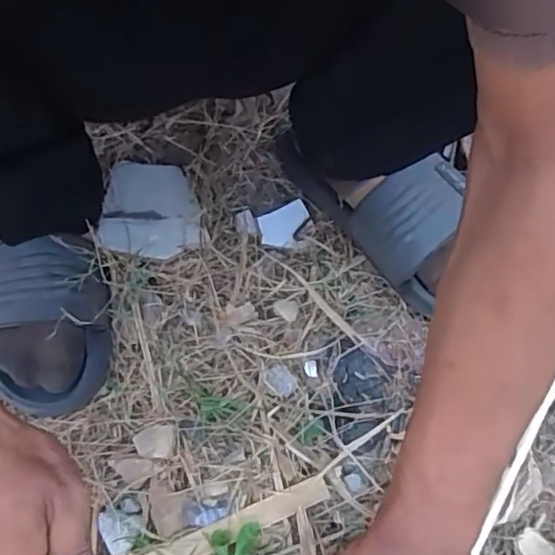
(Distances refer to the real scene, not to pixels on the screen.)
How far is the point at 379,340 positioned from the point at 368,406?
57 millimetres

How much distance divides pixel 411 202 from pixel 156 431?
0.266m

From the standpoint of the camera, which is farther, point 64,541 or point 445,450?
point 445,450

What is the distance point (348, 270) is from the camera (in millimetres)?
507

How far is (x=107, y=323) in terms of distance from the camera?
1.527ft

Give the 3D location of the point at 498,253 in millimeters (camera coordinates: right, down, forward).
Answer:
(93, -10, 246)

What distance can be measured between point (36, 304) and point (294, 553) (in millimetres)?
257

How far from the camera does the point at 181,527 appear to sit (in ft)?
1.279

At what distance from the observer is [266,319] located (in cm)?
48.3

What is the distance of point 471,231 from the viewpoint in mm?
264

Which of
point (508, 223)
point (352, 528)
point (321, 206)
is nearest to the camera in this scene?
point (508, 223)

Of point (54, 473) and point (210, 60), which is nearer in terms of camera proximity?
point (54, 473)

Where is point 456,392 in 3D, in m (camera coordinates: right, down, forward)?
(0.086, 0.055, 0.278)

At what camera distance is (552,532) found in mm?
377

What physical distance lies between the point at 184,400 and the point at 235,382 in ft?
0.134

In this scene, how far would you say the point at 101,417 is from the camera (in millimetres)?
437

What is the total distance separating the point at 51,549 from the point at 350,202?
354 mm

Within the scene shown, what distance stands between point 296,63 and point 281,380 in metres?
0.277

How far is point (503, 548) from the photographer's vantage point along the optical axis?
1.235 ft

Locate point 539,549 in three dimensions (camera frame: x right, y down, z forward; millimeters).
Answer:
(169, 175, 369)

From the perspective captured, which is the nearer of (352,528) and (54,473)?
(54,473)

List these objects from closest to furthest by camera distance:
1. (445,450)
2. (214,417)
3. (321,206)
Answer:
(445,450), (214,417), (321,206)

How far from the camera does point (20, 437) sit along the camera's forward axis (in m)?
0.285
